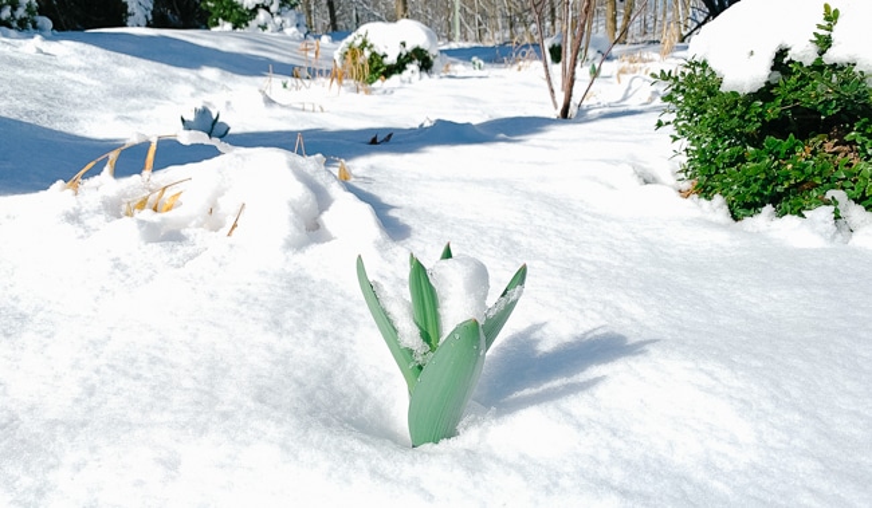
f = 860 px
> Checking: how far is the allium plant at (440, 353) from my camera right now?
(1) 56.9 centimetres
(2) 36.0 centimetres
1
> Can you tell how far the green leaf at (388, 330) is from the camera?
(1) 61.8 centimetres
(2) 35.6 centimetres
1
> Which is further into the scene, the spot at (157, 421) or the spot at (106, 329)?
(1) the spot at (157, 421)
(2) the spot at (106, 329)
2
> What is the distance between the camera and the spot at (150, 390)?
(1) 65.8 centimetres
(2) 223.7 centimetres
(3) 35.7 centimetres
(4) 121.4 centimetres
1
> I'd like to know the distance between the spot at (106, 329) and the green leaf at (388, 330).
(1) 28.0 centimetres
(2) 14.3 centimetres
(3) 7.3 centimetres
1
> If I'm looking through this camera, how far away is the spot at (124, 384)?
(1) 114.4 centimetres
(2) 196.6 centimetres
(3) 66.6 centimetres
3
> How far is the spot at (157, 421) located from the allium plant at (440, 353)?
(1) 21.7 centimetres
(2) 35.5 centimetres
(3) 8.1 centimetres
(4) 13.2 centimetres
1
